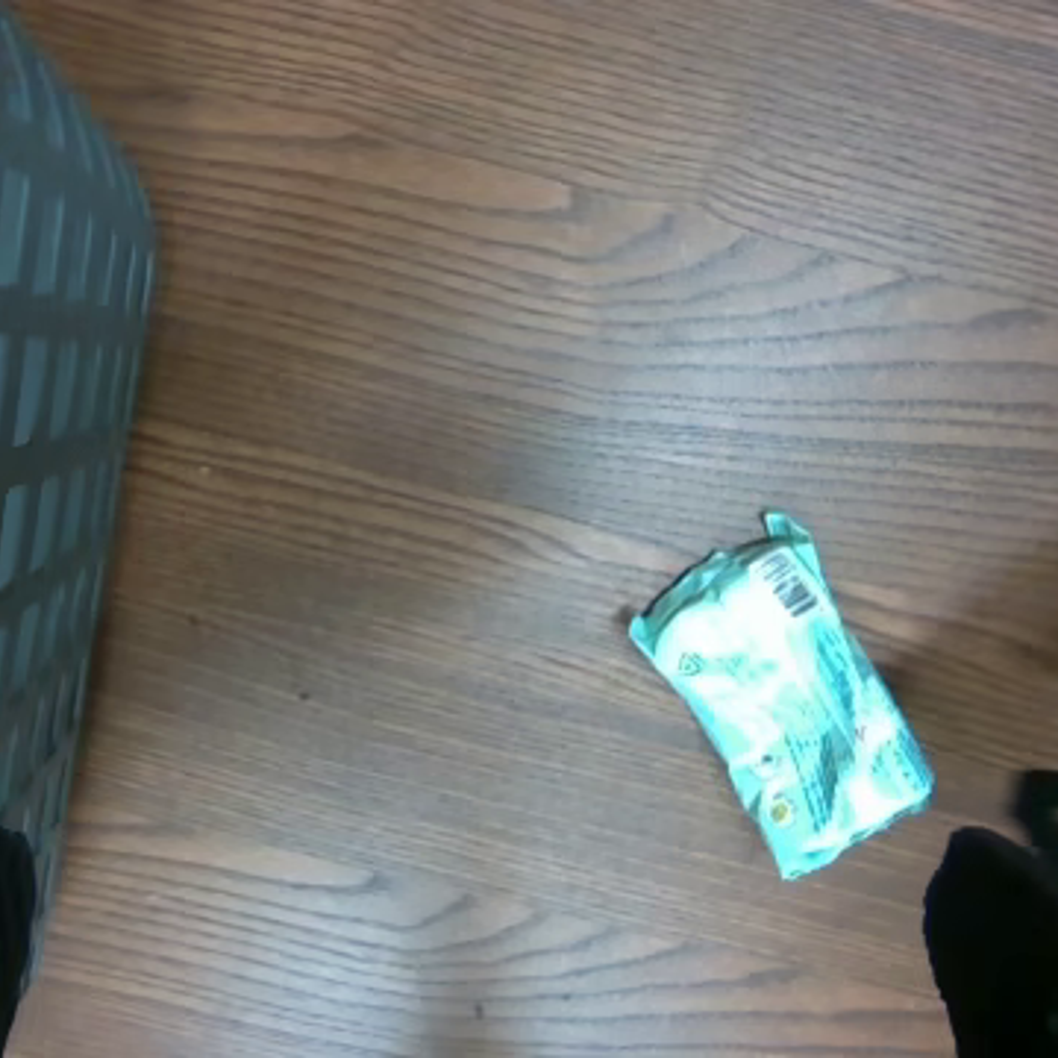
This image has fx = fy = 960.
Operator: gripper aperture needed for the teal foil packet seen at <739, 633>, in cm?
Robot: 6.5 centimeters
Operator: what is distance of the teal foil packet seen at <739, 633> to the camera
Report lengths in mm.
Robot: About 357 millimeters from the camera.
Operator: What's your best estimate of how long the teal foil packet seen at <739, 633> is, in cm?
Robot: Maybe 11.6 centimeters.
